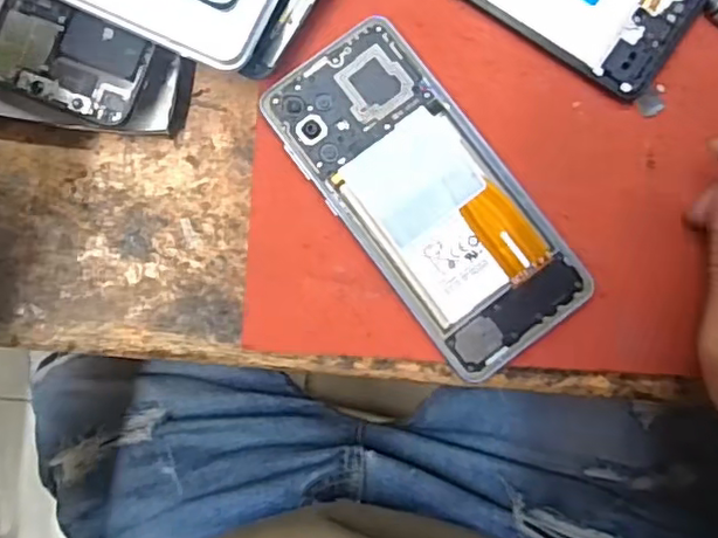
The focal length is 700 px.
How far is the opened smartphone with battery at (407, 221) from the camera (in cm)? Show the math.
Edges: (315, 55), (538, 341)
Physical size ≈ 16.2 cm
Apparent size = sqrt((538 - 315)^2 + (341 - 55)^2) = 363 px
Depth = focal length * physical size / apparent size = 700 * 16.2 / 363 = 31.2 cm
